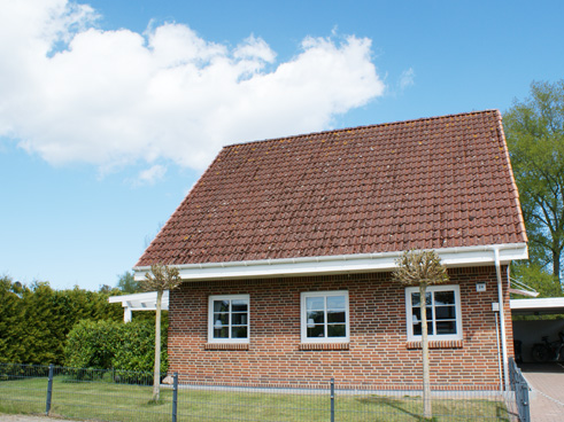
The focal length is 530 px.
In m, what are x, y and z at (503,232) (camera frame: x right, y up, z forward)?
(4.75, -0.46, 11.20)

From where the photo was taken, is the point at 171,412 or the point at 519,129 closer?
the point at 171,412

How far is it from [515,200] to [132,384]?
9.67 m

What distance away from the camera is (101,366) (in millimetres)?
15364

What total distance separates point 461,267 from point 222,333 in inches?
245

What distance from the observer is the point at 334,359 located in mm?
12400

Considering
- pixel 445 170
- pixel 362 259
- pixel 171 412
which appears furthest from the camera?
pixel 445 170

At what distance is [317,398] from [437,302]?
11.5 feet

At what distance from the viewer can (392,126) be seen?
678 inches

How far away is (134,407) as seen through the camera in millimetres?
10507

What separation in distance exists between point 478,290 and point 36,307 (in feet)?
44.1

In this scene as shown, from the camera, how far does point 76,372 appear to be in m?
12.9

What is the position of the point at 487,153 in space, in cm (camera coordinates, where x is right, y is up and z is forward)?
(556, 157, 1416)

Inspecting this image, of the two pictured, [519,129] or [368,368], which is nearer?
[368,368]

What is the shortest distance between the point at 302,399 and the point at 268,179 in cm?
724

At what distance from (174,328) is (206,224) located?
2.95 metres

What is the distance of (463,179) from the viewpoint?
1334 cm

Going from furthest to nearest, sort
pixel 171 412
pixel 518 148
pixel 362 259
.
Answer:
pixel 518 148 > pixel 362 259 > pixel 171 412

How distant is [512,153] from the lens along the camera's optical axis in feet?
111

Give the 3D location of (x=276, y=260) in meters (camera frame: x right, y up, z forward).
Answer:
(-0.13, -1.18, 12.46)

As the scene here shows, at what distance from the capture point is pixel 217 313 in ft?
45.7

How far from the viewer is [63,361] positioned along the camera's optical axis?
1738 centimetres

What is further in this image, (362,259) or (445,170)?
(445,170)
